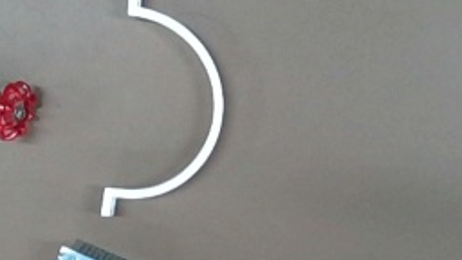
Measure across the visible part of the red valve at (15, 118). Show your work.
Actual span ≈ 4.7 cm
Endpoints: (15, 82), (15, 138)
Span in the image = 138 − 82 = 56 px
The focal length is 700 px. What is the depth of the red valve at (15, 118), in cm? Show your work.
Depth = focal length × actual span ÷ span in the image = 700 × 4.7 ÷ 56 = 58.8 cm
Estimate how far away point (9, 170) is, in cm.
63.0
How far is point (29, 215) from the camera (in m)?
0.636
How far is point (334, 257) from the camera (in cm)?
62.7
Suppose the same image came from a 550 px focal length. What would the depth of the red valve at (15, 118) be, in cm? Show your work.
Depth = focal length × actual span ÷ span in the image = 550 × 4.7 ÷ 56 = 46.2 cm
